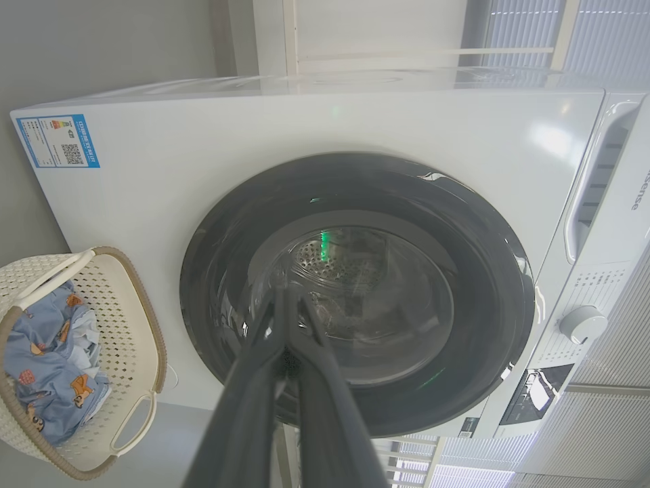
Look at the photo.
0.56 metres — is the spot at (333, 129) closer than that to the camera?
A. Yes
B. No
Answer: A
1 metre — is the spot at (588, 408) closer than that to the camera?
A. Yes
B. No
Answer: B
0.3 metres — is the spot at (21, 34) closer than that to the camera?
A. No
B. Yes
Answer: A
0.2 metres — is the spot at (233, 333) closer than that to the camera?
A. Yes
B. No
Answer: B
0.3 metres — is the spot at (134, 414) closer than that to the camera?
A. Yes
B. No
Answer: B
0.62 metres — is the spot at (549, 175) closer than that to the camera?
A. No
B. Yes
Answer: B
The spot at (22, 154) — depth?
A. 0.211 metres
B. 0.711 metres
C. 0.387 metres
Answer: C
